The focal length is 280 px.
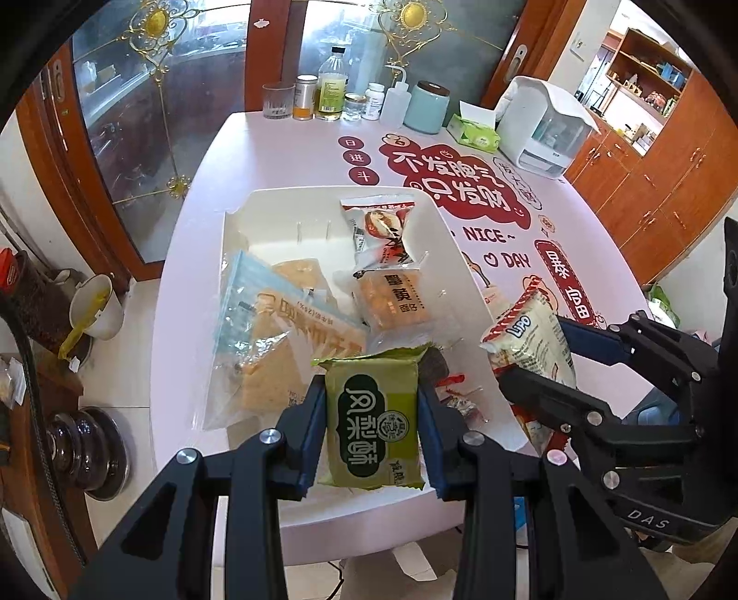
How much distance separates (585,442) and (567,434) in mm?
13

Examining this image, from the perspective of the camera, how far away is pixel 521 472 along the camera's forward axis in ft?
0.209

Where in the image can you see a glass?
[279,101]

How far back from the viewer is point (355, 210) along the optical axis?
310 mm

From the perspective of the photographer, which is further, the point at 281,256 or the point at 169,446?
the point at 281,256

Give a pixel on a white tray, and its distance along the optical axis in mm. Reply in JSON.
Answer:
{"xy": [429, 221], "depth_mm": 335}

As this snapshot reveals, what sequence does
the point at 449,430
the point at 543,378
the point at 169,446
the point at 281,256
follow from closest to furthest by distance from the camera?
the point at 449,430 → the point at 543,378 → the point at 169,446 → the point at 281,256

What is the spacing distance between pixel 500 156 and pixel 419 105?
302mm

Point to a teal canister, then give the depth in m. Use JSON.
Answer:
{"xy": [426, 106], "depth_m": 0.559}

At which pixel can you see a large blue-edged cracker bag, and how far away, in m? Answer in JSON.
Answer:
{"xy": [276, 332], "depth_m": 0.189}

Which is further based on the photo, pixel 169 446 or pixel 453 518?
pixel 453 518

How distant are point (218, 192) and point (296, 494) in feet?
1.491

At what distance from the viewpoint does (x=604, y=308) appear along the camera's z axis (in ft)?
1.506

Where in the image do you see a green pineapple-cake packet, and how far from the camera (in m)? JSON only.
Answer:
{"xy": [373, 415], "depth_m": 0.106}

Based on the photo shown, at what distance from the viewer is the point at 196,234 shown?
0.333 meters

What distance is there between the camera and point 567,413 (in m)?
0.087

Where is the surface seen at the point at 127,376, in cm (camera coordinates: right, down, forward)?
(-95.6, 25.5, 80.8)

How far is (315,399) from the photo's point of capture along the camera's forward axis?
9.9 cm

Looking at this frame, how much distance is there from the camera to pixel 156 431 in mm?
209

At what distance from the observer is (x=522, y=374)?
10.7cm

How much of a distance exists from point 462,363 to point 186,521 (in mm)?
298

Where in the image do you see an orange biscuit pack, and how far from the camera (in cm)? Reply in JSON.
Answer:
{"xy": [396, 300], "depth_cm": 28.1}

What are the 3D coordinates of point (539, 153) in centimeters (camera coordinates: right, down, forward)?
(49.3, -45.7, 60.8)
